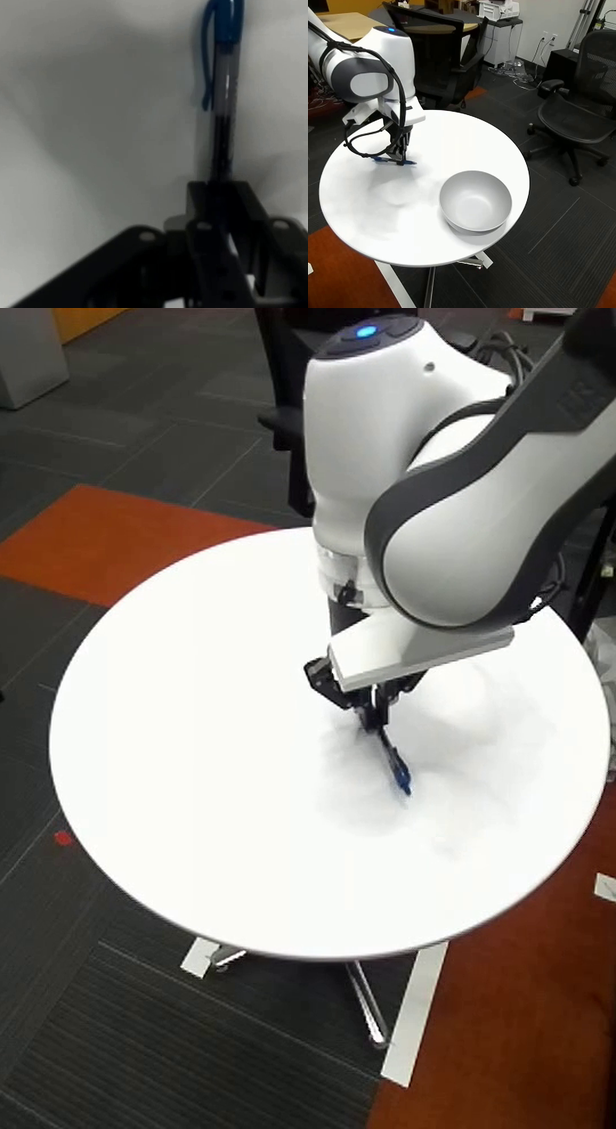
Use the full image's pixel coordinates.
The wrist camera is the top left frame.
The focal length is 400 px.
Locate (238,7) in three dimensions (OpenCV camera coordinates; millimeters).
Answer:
(31, -54, 151)

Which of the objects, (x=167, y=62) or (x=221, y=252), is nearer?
(x=221, y=252)

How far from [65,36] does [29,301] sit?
110 millimetres

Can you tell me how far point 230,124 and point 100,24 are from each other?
66 mm

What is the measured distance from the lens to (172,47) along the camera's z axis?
165mm

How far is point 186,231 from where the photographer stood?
125 millimetres

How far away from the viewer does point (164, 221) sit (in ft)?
0.58

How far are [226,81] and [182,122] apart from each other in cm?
2.7

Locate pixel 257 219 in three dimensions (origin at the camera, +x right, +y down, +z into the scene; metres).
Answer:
(0.034, 0.022, 0.134)

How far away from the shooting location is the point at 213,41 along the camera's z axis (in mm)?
162

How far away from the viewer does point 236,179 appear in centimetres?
17.9

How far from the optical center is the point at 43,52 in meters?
0.17

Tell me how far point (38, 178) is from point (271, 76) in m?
0.11

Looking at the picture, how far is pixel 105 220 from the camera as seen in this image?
18.6 centimetres

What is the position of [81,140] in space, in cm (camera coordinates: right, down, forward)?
(-3.2, -0.6, 17.6)

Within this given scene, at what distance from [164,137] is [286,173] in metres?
0.06

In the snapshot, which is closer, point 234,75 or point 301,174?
point 234,75

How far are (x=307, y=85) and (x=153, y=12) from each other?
69 millimetres

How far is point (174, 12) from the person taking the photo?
161mm

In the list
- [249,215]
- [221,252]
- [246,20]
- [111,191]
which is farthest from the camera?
[111,191]

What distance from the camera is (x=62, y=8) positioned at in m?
0.16

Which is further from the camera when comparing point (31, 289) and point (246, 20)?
point (31, 289)

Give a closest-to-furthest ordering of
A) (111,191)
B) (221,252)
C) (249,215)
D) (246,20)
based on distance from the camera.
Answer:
1. (221,252)
2. (249,215)
3. (246,20)
4. (111,191)
